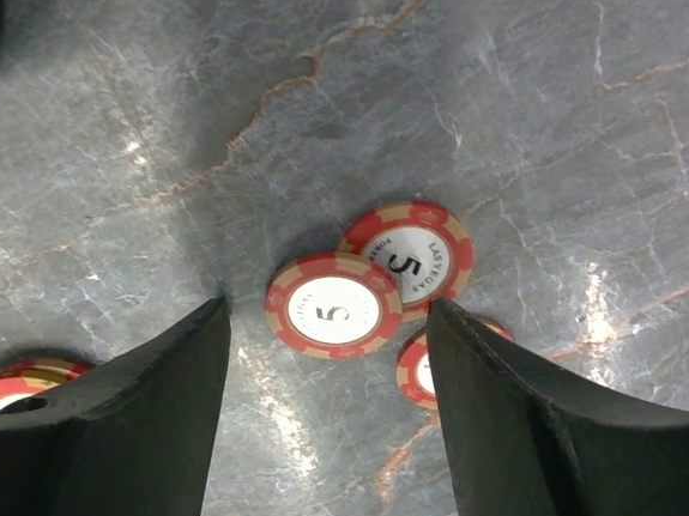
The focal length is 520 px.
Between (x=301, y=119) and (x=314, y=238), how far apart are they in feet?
0.111

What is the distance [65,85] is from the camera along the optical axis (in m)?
0.114

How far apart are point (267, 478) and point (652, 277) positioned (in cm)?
15.2

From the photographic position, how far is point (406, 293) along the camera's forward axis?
153 mm

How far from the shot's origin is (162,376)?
89 mm

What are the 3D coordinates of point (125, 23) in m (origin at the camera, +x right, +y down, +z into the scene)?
(-0.047, -0.050, 0.108)

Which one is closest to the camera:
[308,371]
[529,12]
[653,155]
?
[529,12]

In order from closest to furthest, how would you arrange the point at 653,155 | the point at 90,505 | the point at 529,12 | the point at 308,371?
the point at 90,505
the point at 529,12
the point at 653,155
the point at 308,371

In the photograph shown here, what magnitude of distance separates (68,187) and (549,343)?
0.498 ft

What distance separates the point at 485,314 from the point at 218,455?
0.355 feet

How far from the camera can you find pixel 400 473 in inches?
8.10

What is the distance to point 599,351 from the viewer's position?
179mm

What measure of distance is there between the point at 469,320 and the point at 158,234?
0.082 metres

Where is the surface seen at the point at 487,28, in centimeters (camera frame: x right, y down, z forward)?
(3.2, -5.2, 11.7)

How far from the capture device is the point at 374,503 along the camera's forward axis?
21.5 centimetres

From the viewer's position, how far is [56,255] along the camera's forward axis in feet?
0.448

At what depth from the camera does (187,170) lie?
128mm

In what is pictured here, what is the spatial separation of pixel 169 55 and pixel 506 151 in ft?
0.279

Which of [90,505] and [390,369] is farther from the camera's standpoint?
[390,369]

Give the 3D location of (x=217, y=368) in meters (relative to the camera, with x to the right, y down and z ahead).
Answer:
(-0.032, 0.028, 0.131)

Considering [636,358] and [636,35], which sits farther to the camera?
[636,358]

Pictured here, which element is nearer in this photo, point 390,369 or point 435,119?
point 435,119

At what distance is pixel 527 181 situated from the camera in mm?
139
